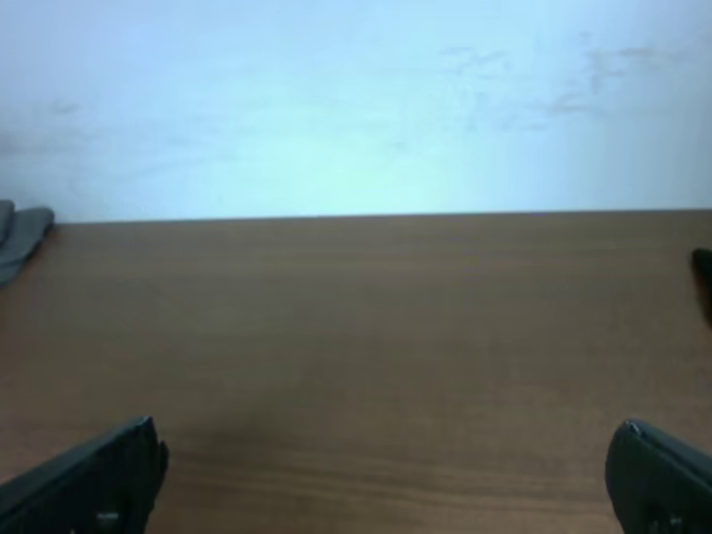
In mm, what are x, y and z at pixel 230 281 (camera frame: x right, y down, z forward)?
(-145, 16, 570)

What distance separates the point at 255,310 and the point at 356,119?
271 mm

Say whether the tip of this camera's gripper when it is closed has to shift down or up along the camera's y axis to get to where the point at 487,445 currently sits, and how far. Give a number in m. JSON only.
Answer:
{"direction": "down", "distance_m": 0.092}

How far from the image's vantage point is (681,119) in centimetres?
53.3

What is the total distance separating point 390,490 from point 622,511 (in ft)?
0.832

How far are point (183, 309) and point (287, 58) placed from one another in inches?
12.50

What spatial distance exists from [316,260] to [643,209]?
0.422 meters

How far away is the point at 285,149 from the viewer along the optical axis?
64.3cm

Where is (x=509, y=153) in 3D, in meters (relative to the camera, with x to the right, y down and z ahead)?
(0.193, -0.142, 0.592)

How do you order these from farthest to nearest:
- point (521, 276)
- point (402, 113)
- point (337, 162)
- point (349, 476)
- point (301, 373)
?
point (337, 162), point (402, 113), point (521, 276), point (301, 373), point (349, 476)

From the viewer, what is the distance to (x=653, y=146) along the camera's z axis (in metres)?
0.555

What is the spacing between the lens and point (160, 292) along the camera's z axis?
0.566 metres

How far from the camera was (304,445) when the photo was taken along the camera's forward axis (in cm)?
35.8

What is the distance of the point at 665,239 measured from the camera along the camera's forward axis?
0.532 meters

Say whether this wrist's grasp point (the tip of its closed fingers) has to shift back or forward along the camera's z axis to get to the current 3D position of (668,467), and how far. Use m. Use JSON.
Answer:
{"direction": "back", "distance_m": 0.022}

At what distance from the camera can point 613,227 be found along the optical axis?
0.568 metres

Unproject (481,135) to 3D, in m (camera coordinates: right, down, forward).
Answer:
(0.156, -0.163, 0.587)

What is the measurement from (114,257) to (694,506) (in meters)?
0.694

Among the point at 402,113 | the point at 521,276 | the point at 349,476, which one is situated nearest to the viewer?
the point at 349,476

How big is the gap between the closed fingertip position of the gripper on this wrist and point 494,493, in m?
0.253

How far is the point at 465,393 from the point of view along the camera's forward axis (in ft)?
1.243

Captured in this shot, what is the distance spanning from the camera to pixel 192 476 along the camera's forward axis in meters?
0.348

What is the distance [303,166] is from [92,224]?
0.353 meters

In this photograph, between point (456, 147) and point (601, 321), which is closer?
point (601, 321)

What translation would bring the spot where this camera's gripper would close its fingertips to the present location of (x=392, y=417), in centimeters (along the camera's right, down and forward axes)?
(2.3, 8.1, 27.4)

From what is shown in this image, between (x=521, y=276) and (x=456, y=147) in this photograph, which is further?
(x=456, y=147)
